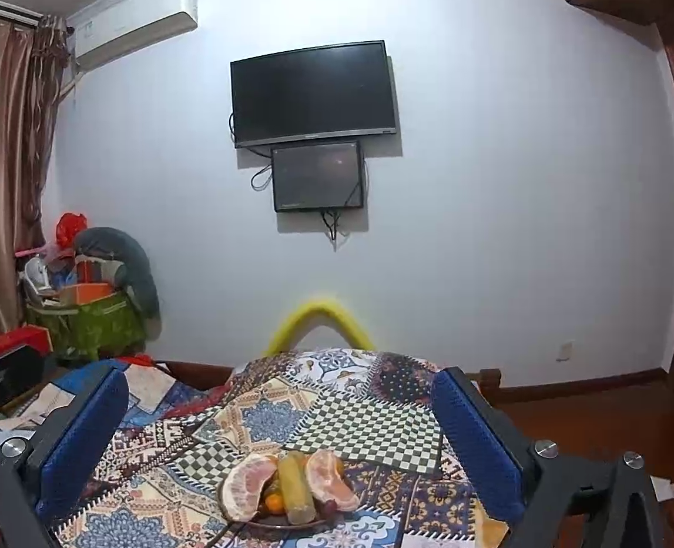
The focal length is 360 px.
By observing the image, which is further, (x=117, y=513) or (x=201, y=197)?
(x=201, y=197)

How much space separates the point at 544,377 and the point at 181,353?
6.362ft

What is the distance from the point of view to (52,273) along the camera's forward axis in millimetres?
1531

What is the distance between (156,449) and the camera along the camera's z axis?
50.5 centimetres

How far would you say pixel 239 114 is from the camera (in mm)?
1480

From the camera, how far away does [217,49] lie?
149.7 cm

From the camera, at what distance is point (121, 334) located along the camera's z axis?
5.216 feet

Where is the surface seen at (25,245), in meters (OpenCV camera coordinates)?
(-1.770, -0.165, 1.524)

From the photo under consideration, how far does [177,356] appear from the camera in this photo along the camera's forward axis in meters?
1.837

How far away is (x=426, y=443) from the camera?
0.579 meters

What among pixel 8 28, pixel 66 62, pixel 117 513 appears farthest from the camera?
pixel 66 62

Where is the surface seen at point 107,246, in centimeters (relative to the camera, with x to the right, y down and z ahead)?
(-116.4, -14.1, 159.7)

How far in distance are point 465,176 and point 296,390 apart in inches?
46.39

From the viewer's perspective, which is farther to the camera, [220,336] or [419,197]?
[220,336]

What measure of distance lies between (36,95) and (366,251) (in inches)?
83.05

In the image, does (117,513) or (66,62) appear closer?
(117,513)

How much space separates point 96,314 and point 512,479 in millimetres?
1809

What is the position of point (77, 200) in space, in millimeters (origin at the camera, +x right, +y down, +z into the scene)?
(-1545, -453, 1756)

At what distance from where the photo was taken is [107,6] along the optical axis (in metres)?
1.461

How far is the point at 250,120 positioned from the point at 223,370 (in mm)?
1064

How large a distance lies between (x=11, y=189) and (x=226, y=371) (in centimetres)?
167.6

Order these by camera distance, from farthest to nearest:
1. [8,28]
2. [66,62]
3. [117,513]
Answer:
[66,62]
[8,28]
[117,513]

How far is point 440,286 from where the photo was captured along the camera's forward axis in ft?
5.197
